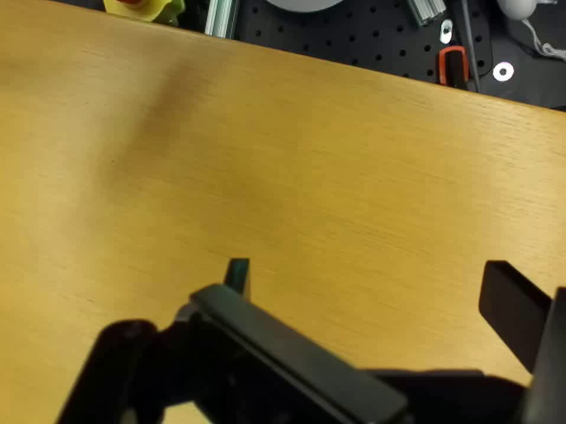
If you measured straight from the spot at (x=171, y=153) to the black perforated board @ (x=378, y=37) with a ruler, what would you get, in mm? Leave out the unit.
253
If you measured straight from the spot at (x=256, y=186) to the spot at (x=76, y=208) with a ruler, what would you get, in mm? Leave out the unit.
197
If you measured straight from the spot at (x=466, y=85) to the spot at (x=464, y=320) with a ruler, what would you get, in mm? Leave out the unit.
235
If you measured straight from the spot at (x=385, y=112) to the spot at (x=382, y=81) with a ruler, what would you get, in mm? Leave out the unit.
27
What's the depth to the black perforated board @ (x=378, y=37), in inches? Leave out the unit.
18
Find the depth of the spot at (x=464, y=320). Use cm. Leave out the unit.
39
